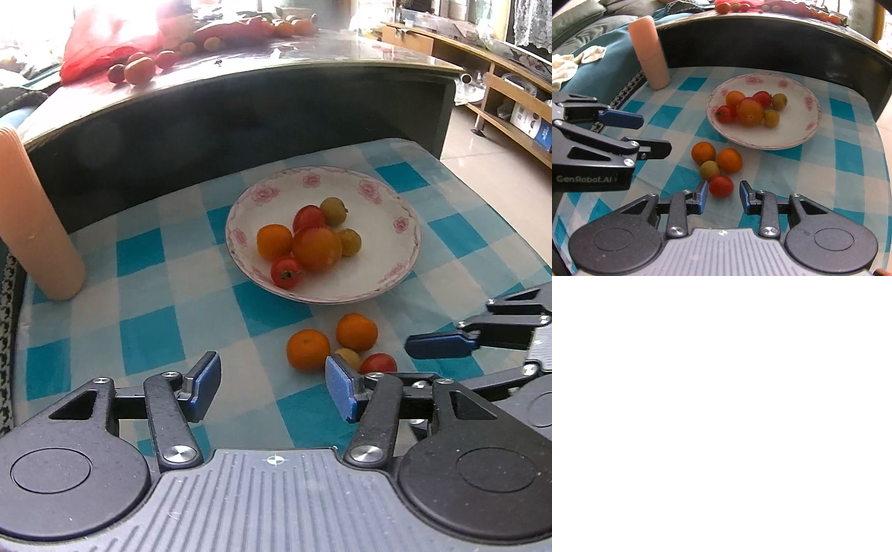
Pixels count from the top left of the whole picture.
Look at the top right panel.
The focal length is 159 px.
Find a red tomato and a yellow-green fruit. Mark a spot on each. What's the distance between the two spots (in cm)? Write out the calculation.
Red tomato: at (721, 186), depth ≈ 17.9 cm
Yellow-green fruit: at (709, 170), depth ≈ 19.3 cm
Difference across the image ≈ 2.3 cm
Depth difference = 19.3 - 17.9 = 1.4 cm
Straight-line distance = √(difference across the image² + depth difference²) = √(2.3² + 1.4²) = 2.7 cm
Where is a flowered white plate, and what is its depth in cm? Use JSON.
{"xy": [796, 127], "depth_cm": 22.2}
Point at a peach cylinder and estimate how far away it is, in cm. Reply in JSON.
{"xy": [650, 53], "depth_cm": 27.6}
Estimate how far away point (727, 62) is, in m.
0.354
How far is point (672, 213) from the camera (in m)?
0.071
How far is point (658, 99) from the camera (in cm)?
33.4
